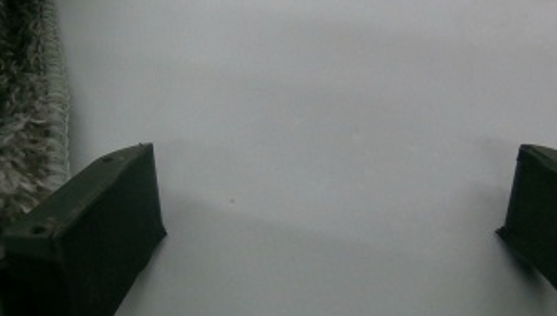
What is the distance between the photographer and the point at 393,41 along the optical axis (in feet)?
0.420

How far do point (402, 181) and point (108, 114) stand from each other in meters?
0.090

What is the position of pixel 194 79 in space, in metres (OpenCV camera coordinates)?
(-0.026, -0.025, 0.126)

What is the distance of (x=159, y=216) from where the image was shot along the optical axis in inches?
4.21

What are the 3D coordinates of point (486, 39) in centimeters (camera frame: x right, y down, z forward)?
(6.9, -3.9, 12.5)

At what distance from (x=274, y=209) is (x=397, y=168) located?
3.6 cm

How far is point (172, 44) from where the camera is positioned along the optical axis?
13.1 cm

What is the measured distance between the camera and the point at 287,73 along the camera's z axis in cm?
12.5

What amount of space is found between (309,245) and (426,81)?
0.206 ft

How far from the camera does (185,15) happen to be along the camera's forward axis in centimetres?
13.6

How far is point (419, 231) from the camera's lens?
105 millimetres

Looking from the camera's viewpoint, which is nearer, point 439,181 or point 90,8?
point 439,181

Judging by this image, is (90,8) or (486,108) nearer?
(486,108)

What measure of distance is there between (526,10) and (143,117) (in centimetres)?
13.2

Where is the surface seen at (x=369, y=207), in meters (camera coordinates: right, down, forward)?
(0.025, 0.013, 0.108)

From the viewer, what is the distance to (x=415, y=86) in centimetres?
12.1

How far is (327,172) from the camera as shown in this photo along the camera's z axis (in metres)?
0.112

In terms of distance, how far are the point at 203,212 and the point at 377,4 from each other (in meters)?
0.091

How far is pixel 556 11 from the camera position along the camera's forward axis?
0.127 m

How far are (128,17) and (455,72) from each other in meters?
0.111
